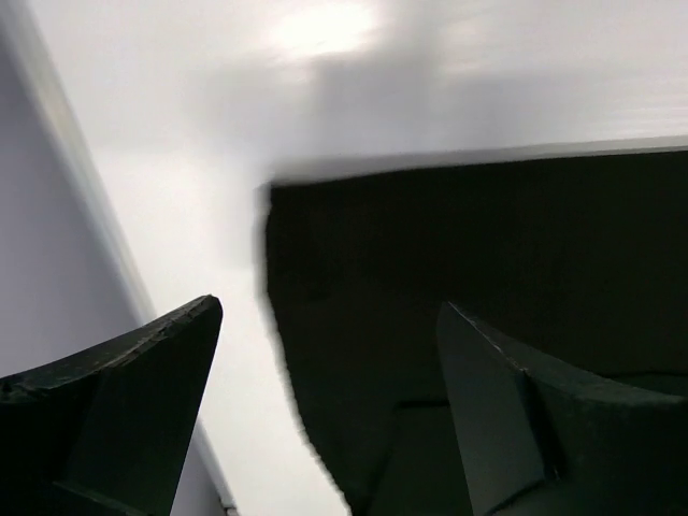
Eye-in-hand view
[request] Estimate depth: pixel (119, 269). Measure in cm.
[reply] roughly 24.9 cm
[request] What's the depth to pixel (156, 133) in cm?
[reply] roughly 20.4 cm
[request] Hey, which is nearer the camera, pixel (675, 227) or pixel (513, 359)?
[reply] pixel (513, 359)
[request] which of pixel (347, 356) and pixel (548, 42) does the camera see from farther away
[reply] pixel (347, 356)
